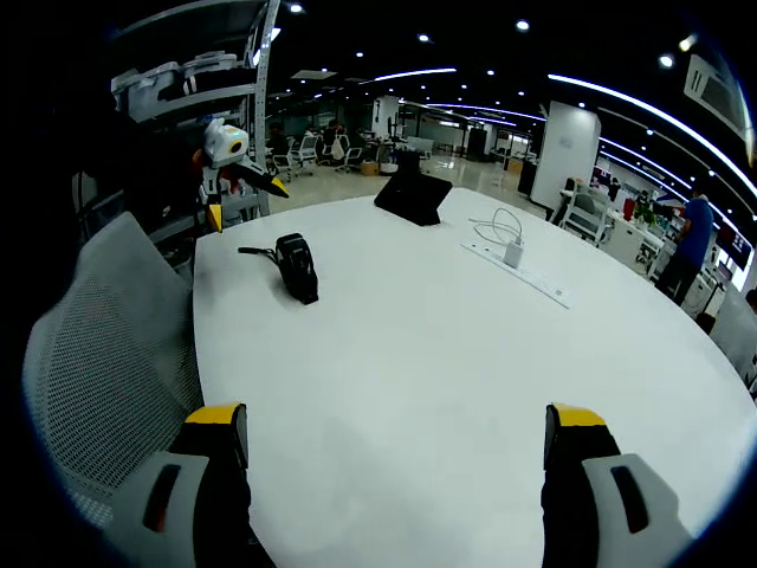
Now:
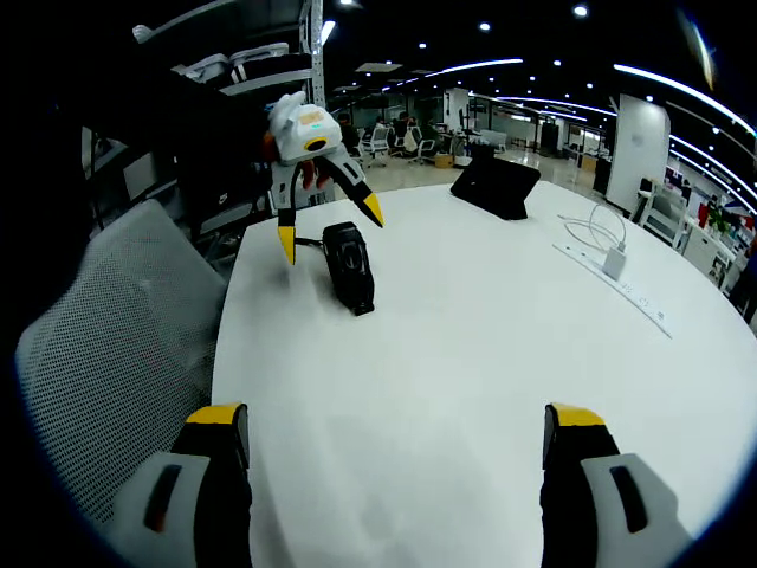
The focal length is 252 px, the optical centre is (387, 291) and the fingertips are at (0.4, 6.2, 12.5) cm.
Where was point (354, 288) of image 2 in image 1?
[303, 283]
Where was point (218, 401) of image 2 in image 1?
[214, 402]
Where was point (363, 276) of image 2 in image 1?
[309, 274]
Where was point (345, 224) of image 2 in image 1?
[294, 235]
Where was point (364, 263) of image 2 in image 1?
[310, 264]
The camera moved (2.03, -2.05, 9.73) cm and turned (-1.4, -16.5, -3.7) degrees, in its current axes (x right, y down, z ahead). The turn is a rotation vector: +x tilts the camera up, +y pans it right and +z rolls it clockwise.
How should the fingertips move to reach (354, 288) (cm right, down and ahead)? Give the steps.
Same point in image 1: (303, 283)
Lens distortion: too large to triangulate
Depth ≈ 27.9 cm
Right of the camera = (x − centre x) × depth / focal length = (354 − 387) × 27.9 / 252 = -3.7 cm
Down from the camera = (y − centre y) × depth / focal length = (288 − 291) × 27.9 / 252 = -0.3 cm
Offset = (right, down, depth) − fingertips = (-3.7, -0.3, 27.9) − (0.4, 6.2, 12.5) = (-4.1, -6.5, 15.4) cm
Between the fingers? no
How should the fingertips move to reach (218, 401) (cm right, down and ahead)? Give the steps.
Same point in image 1: (214, 402)
Lens distortion: too large to triangulate
Depth ≈ 19.6 cm
Right of the camera ≈ -17.3 cm
Down from the camera ≈ 11.3 cm
Offset = (right, down, depth) − fingertips = (-17.3, 11.3, 19.6) − (0.4, 6.2, 12.5) = (-17.7, 5.1, 7.1) cm
Between the fingers? no
